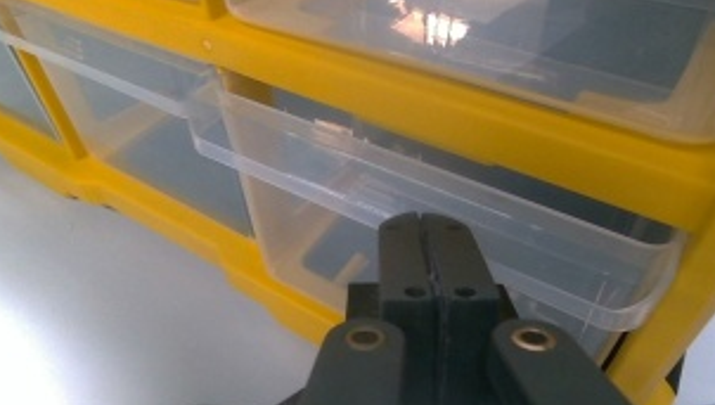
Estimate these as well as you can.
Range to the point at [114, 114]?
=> 20.8 centimeters
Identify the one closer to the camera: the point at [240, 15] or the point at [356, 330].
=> The point at [356, 330]
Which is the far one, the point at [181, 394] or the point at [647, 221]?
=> The point at [181, 394]
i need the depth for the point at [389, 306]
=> 7.8 centimeters
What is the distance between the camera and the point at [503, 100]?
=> 9.9 centimeters
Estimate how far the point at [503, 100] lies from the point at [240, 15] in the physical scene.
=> 6.8 centimeters
